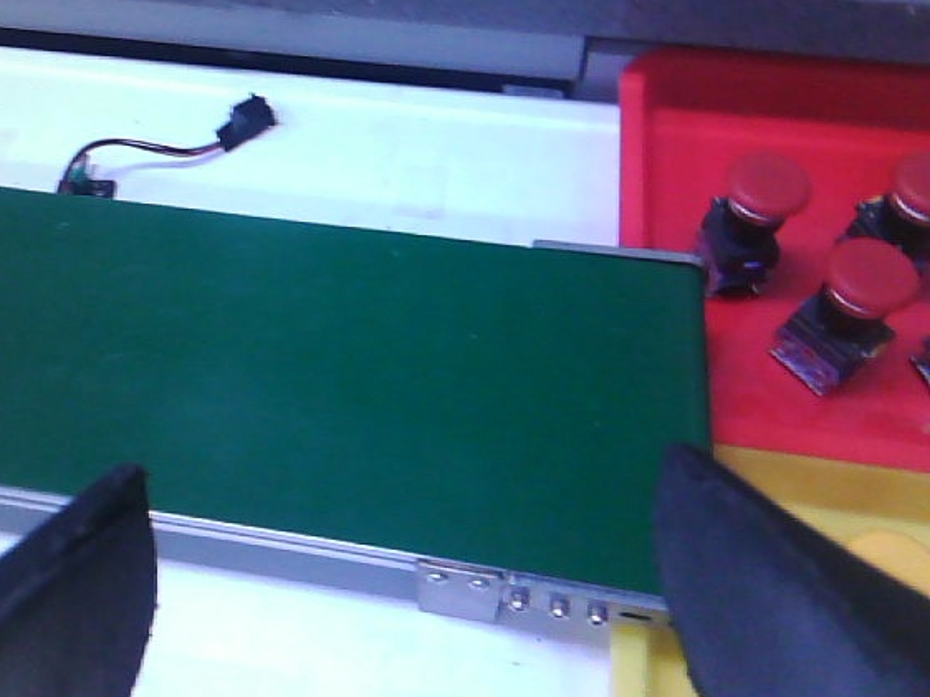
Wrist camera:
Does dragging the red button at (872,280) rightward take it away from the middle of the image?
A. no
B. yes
B. yes
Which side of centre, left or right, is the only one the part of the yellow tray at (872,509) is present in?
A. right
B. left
A. right
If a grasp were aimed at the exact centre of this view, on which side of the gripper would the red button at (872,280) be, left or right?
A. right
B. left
A. right
